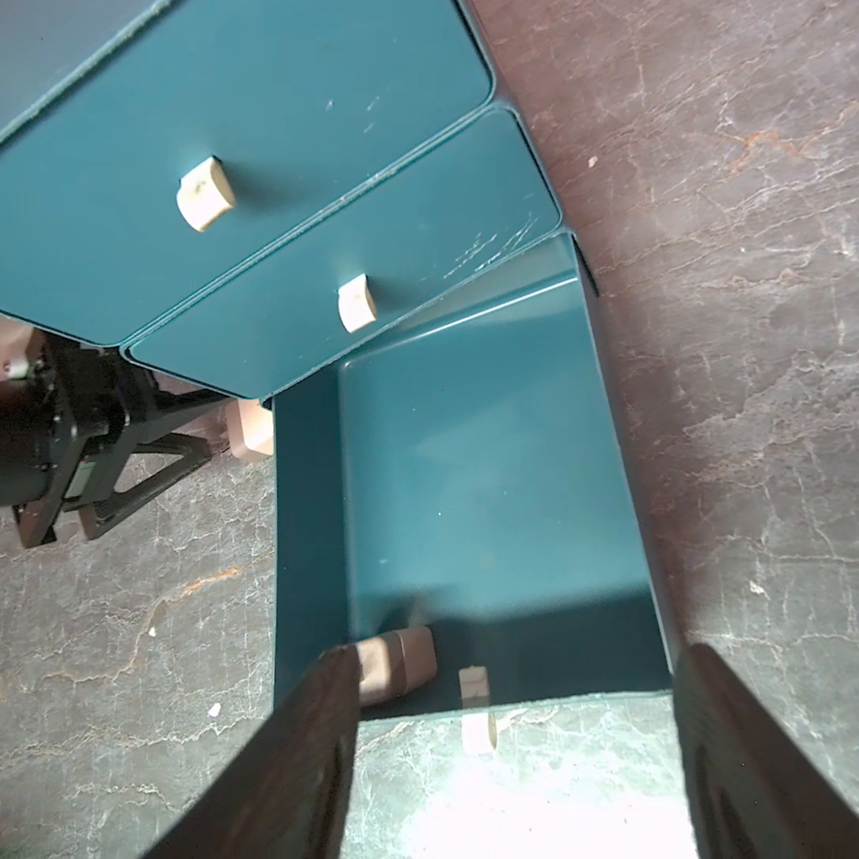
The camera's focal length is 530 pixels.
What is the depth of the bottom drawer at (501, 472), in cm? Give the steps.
True size ≈ 19.0 cm
Edge pixels: (278, 494), (623, 461)
Apparent size = √((623 − 278)² + (494 − 461)²) = 347 px
Depth = focal length × true size ÷ apparent size = 530 × 19.0 ÷ 347 = 29.0 cm
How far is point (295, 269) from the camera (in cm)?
21.4
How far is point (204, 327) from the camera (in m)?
0.226
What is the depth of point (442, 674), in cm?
27.9
